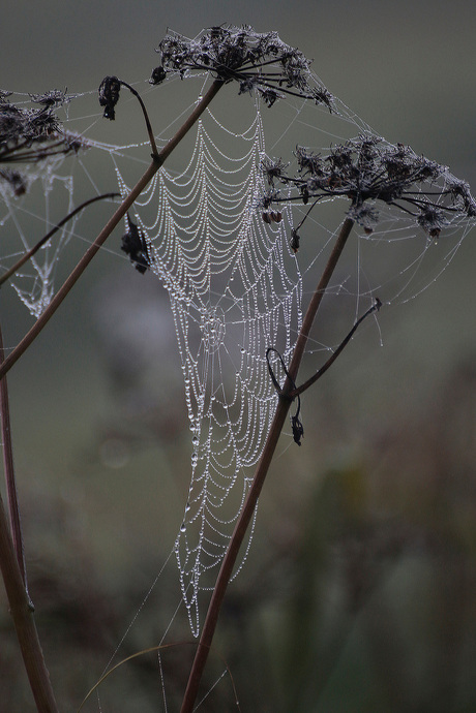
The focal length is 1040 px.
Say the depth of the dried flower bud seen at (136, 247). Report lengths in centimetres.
41.2
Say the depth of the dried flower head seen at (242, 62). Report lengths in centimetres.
43.8
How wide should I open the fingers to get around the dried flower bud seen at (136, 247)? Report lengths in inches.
0.4
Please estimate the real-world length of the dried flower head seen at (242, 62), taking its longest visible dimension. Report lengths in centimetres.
7.6
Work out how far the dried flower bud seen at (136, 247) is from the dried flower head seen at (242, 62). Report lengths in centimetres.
9.5
